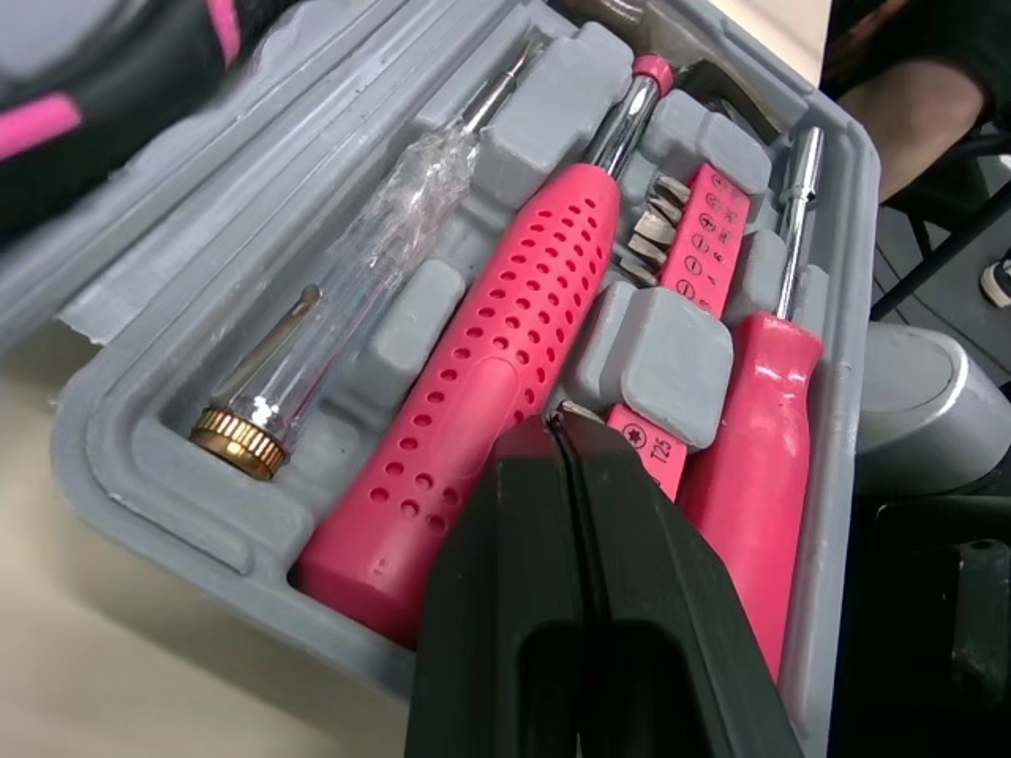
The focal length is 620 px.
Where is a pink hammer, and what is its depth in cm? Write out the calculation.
Position in the image: (506, 349)
Edge pixels: (457, 311), (559, 368)
Span in the image = √((559 - 457)² + (368 - 311)²) = 117 px
True span ≈ 2.1 cm
Distance = focal length · true span / span in the image = 620 · 2.1 / 117 = 11.1 cm
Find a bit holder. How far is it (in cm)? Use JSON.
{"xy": [687, 269], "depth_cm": 13.6}
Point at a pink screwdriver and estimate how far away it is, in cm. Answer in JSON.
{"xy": [759, 458], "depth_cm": 11.9}
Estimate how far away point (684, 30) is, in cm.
17.4
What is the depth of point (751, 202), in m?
0.159
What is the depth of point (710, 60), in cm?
16.9
